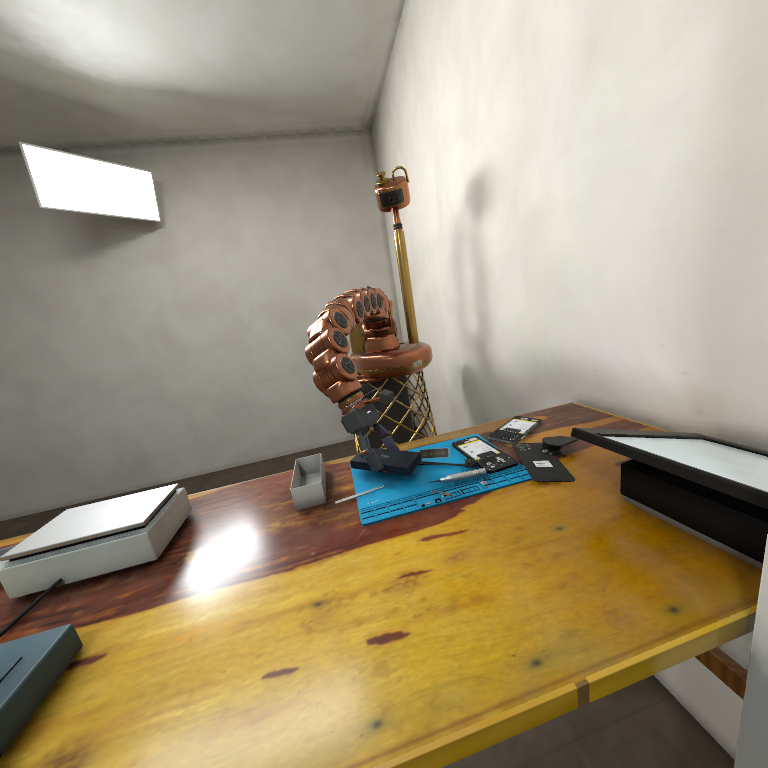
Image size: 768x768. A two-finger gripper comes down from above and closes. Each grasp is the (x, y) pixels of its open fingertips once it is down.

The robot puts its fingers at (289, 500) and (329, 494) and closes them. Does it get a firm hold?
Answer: Yes

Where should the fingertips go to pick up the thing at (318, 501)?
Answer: [[288, 506], [330, 492]]

